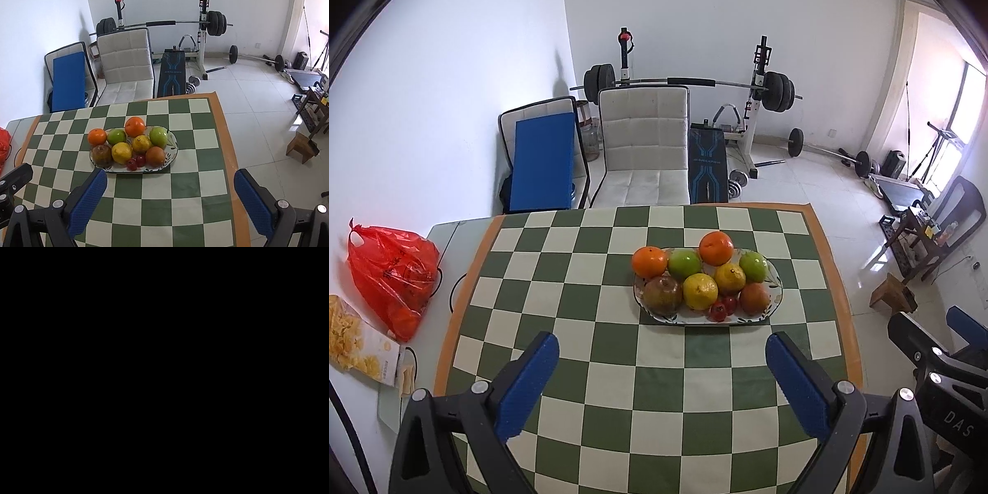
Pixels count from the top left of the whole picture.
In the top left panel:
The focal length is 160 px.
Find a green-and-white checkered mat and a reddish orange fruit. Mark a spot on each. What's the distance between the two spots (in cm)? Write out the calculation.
Green-and-white checkered mat: at (150, 207), depth ≈ 37.8 cm
Reddish orange fruit: at (155, 155), depth ≈ 41.3 cm
Gap in the image plane ≈ 13.7 cm
Depth gap = 41.3 − 37.8 = 3.5 cm
Distance = √(gap in the image plane² + depth gap²) = √(13.7² + 3.5²) = 14.1 cm
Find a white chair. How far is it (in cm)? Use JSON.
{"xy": [126, 62], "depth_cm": 111.5}
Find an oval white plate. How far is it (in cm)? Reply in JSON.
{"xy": [174, 149], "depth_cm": 46.1}
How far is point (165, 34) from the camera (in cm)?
196.8
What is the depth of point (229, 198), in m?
0.380
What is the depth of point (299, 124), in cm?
141.1
